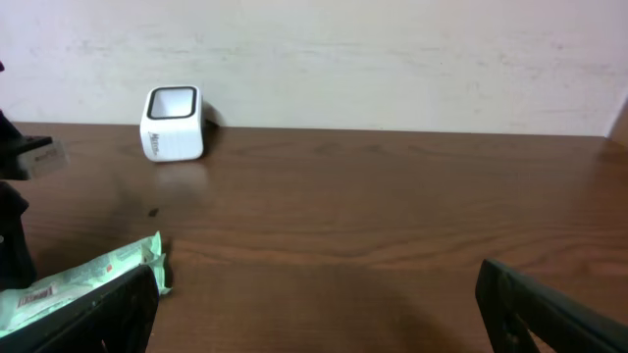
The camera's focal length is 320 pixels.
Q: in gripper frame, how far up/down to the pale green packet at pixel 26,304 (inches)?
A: 5.2 inches down
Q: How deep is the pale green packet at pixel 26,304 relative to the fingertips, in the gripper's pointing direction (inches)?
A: ~4.6 inches
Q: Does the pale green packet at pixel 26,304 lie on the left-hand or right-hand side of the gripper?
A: left
